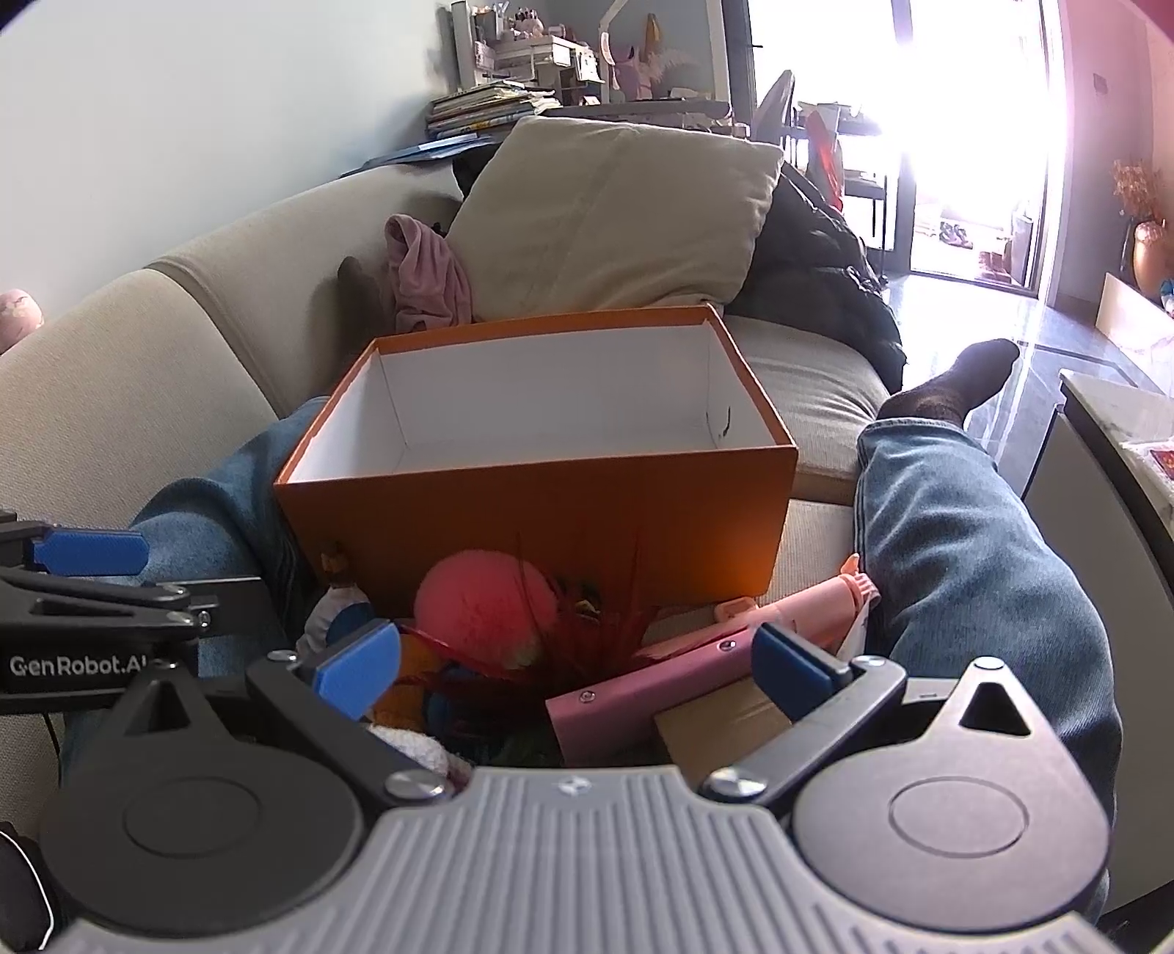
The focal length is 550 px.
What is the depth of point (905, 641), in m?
0.255
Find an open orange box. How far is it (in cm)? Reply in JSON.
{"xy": [536, 522], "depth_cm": 32.3}
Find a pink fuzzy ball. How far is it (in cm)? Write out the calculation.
Position in the image: (480, 606)
Edges: (423, 578), (547, 631)
Apparent size = √((547 - 423)² + (631 - 578)²) = 135 px
Physical size ≈ 8.1 cm
Depth = focal length · physical size / apparent size = 550 · 8.1 / 135 = 33.0 cm
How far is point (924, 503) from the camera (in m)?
0.320
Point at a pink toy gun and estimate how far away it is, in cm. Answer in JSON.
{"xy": [697, 661], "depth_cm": 26.4}
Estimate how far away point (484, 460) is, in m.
0.496
